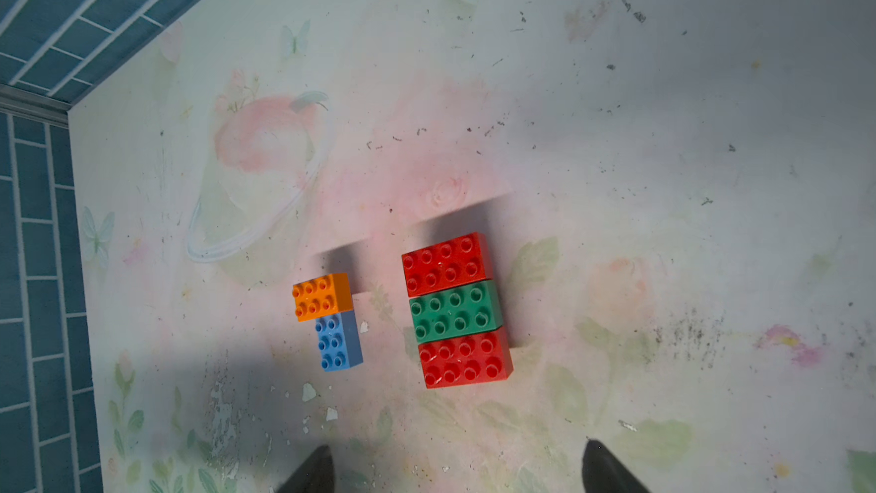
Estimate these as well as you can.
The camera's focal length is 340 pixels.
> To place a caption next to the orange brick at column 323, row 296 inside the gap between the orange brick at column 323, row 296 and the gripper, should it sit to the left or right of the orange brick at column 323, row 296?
Right
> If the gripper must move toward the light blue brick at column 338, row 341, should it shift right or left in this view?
Left
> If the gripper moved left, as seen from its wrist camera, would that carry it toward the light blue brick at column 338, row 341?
Yes
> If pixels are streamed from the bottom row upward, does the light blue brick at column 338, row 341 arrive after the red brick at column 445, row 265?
No
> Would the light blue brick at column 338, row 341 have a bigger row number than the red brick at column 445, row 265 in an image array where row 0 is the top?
Yes
